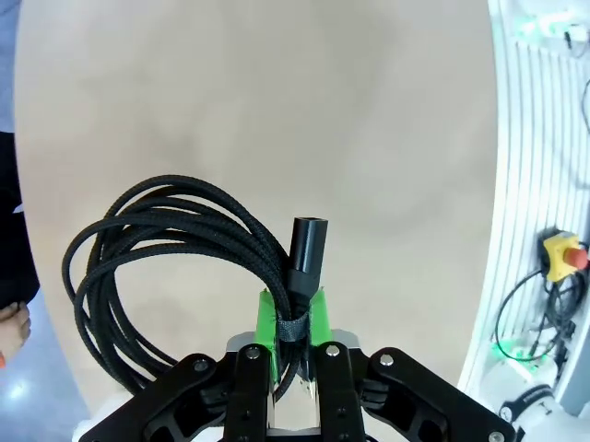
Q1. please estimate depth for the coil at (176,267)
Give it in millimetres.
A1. 365

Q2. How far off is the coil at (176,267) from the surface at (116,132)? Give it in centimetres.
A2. 16.8

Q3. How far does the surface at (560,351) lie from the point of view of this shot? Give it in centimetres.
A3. 60.8

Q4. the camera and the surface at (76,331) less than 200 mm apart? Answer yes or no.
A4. No

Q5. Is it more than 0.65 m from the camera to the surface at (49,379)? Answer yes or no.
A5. Yes

